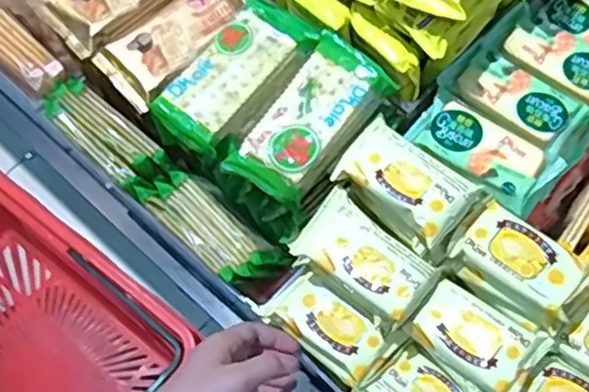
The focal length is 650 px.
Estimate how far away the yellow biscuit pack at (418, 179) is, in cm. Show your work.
Endpoints: (351, 144), (457, 228)
Real size ~ 9.8 cm
Size in pixels = sqrt((457 - 351)**2 + (228 - 144)**2) = 135 px
Distance from the camera = focal length * real size / size in pixels = 650 * 9.8 / 135 = 47.2 cm
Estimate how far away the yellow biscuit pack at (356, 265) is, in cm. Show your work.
Endpoints: (312, 216), (421, 305)
Real size ~ 10.3 cm
Size in pixels = sqrt((421 - 312)**2 + (305 - 216)**2) = 141 px
Distance from the camera = focal length * real size / size in pixels = 650 * 10.3 / 141 = 47.5 cm
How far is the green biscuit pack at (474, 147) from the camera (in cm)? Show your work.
Endpoints: (423, 112), (535, 186)
Real size ~ 10.3 cm
Size in pixels = sqrt((535 - 423)**2 + (186 - 112)**2) = 134 px
Distance from the camera = focal length * real size / size in pixels = 650 * 10.3 / 134 = 50.0 cm
